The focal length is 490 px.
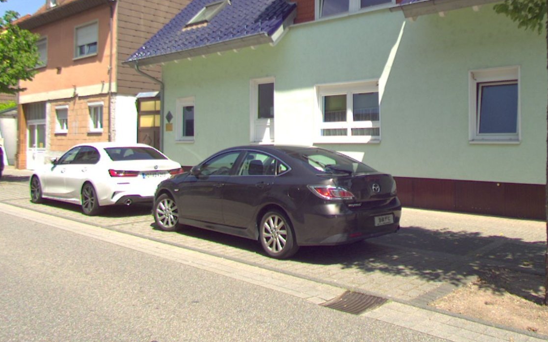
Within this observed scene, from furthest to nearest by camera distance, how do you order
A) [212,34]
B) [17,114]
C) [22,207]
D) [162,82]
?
[17,114]
[162,82]
[212,34]
[22,207]

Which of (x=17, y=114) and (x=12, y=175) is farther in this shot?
(x=17, y=114)

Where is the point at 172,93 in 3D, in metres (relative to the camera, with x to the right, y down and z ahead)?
(-3.34, -2.52, 16.64)

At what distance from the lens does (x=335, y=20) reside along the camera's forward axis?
11603mm

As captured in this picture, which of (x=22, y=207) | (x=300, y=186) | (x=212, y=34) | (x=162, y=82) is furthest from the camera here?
(x=162, y=82)

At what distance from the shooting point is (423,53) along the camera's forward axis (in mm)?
9939

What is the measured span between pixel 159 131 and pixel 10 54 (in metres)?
5.39

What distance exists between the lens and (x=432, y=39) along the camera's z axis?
32.1 ft

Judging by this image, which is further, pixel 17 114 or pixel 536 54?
pixel 17 114

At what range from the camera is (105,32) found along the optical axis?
19.8m

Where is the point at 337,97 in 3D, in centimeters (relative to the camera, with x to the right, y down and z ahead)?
(159, -179, 1204)

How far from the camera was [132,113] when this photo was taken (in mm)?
20036

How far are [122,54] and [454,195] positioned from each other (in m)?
14.5

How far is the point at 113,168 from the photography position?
391 inches

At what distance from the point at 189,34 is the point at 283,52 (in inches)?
164

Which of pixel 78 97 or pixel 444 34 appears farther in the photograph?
pixel 78 97

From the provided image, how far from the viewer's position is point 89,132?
21213 mm

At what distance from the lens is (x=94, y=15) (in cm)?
2042

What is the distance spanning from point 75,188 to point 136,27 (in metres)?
10.9

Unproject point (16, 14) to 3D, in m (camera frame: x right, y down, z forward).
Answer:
(-8.91, -5.36, 17.94)

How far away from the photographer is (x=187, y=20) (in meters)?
16.8

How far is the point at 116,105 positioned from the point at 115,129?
906mm

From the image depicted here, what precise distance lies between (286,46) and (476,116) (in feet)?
18.2
